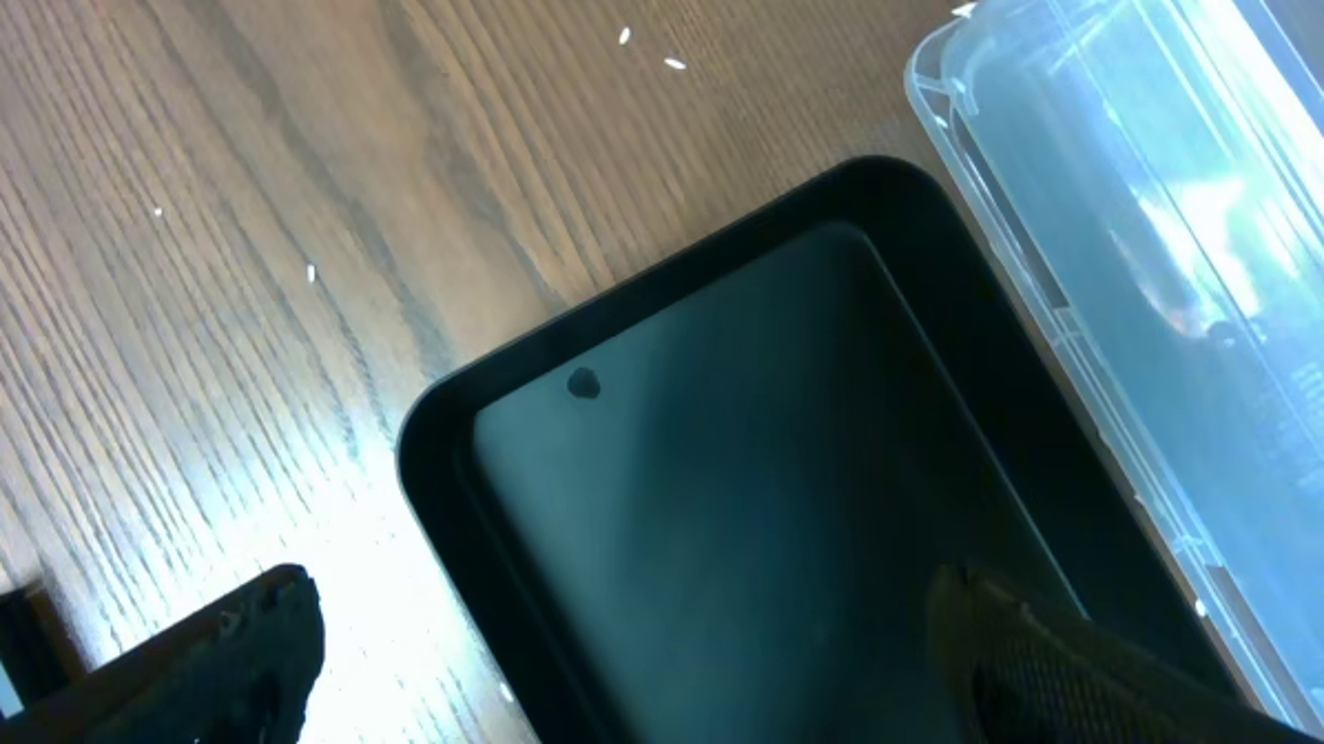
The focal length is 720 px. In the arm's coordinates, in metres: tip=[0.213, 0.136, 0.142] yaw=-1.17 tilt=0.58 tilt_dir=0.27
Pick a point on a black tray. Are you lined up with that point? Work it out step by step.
Black tray: pixel (700, 474)
Spot straight below the gripper: (579, 496)
Gap right in the picture ≈ 0.043 m
Gap up in the picture ≈ 0.008 m
Picture right, in the arm's axes = (cos(yaw), sin(yaw)) = (cos(-1.17), sin(-1.17)) = (0.390, -0.921)
Picture up, in the arm's axes = (-sin(yaw), cos(yaw)) = (0.921, 0.390)
Move = gap right × picture right + gap up × picture up = 0.043 × (0.390, -0.921) + 0.008 × (0.921, 0.390) = (0.024, -0.036) m
Goal = tip + move = (0.213, 0.136) + (0.024, -0.036) = (0.237, 0.100) m
Distance to move = √(0.024² + (-0.036)²) = 0.043 m
Lined up (within 0.02 m)? 0.043 ≥ 0.02, so no
